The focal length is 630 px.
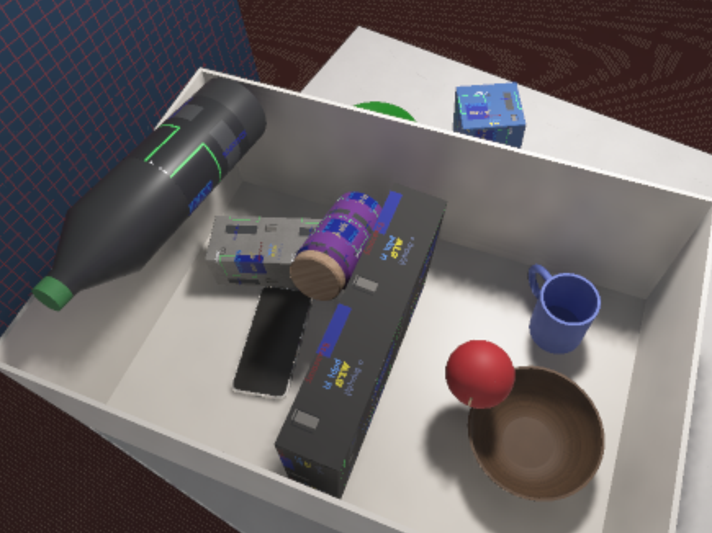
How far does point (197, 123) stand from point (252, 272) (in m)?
0.220

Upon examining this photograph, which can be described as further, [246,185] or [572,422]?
[246,185]

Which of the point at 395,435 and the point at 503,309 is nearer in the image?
the point at 395,435

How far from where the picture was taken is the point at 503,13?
7.806 feet

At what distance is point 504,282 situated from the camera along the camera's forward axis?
0.829 meters

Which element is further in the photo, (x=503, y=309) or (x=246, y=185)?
(x=246, y=185)

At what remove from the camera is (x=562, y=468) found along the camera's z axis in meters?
0.697

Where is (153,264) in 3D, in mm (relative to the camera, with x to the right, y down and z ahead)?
(-252, -4, 791)

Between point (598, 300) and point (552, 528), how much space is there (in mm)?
256

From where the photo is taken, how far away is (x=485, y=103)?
0.724 meters

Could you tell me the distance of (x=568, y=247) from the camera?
0.770m

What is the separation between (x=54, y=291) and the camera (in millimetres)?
573

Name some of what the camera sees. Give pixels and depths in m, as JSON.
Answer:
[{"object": "phone", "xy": [272, 344], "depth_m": 0.802}, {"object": "jar", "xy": [334, 247], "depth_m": 0.684}, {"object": "bottle", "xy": [153, 190], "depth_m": 0.621}, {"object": "mug", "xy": [567, 306], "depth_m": 0.792}]

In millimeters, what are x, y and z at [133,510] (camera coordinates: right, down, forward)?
(-545, 599, 1580)

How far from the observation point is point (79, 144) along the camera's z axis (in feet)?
3.543

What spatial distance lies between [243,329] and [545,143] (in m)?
0.527

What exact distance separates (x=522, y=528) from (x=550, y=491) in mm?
52

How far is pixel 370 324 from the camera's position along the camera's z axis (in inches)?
23.07
